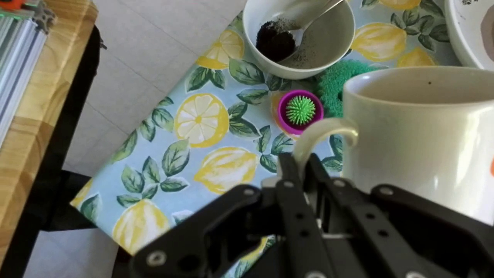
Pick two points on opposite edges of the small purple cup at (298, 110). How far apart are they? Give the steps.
Physical size ≈ 6.3 cm
Endpoints: (278, 124), (317, 97)
Size in the image = √((317 - 278)² + (124 - 97)²) = 47 px
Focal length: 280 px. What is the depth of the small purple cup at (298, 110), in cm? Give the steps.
Distance from the camera = focal length × physical size / size in the image = 280 × 6.3 / 47 = 37.5 cm
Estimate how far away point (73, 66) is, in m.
0.42
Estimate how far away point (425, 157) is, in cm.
12.1
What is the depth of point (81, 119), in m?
1.17
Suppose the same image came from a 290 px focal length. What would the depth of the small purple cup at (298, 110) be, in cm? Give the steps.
Distance from the camera = focal length × physical size / size in the image = 290 × 6.3 / 47 = 38.9 cm
